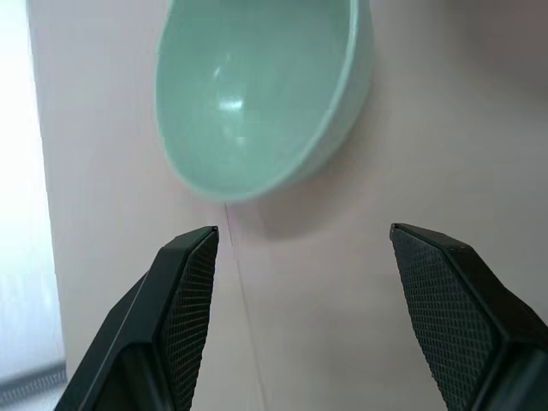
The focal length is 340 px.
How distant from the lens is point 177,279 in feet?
0.23

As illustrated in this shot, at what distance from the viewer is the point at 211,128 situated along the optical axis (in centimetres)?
23.1

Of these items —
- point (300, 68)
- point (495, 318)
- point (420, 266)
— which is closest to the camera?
point (495, 318)

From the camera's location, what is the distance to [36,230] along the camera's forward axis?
0.61 metres

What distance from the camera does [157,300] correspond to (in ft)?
0.21

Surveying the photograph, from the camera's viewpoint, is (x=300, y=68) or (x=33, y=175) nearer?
(x=300, y=68)

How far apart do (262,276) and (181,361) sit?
0.17 m

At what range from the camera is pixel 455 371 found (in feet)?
0.23

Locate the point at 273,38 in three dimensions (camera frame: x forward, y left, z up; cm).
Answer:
(21.5, 0.0, 10.8)

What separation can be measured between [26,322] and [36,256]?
117 millimetres

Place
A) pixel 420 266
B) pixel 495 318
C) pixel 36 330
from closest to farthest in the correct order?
pixel 495 318 → pixel 420 266 → pixel 36 330

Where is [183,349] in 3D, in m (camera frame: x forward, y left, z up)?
(0.069, 0.019, -0.030)

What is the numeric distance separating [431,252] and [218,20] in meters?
0.21

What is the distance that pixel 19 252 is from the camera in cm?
59.3

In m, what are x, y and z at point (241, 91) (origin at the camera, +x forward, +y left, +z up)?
(0.232, 0.023, 0.080)

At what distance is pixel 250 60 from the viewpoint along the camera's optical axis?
0.741 feet

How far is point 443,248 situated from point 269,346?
7.44 inches

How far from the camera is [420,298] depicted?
0.278 feet

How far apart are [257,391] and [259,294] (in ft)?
0.24

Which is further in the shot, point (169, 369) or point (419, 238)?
point (419, 238)

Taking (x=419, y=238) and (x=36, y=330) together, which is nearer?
(x=419, y=238)

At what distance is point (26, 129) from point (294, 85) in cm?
62.5

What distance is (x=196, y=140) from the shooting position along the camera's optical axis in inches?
8.81
